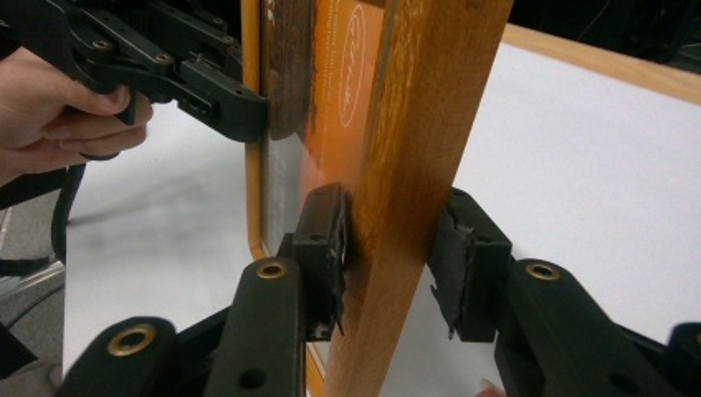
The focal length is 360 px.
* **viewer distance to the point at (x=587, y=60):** 398 mm
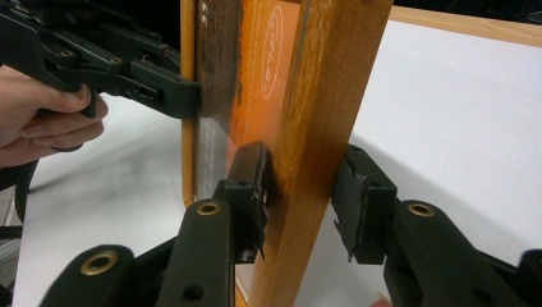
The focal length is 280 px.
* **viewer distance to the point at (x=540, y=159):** 186 mm
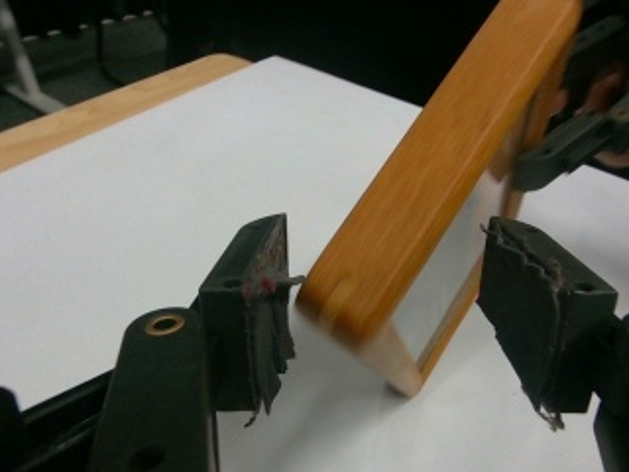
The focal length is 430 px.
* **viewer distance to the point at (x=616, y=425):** 64 mm
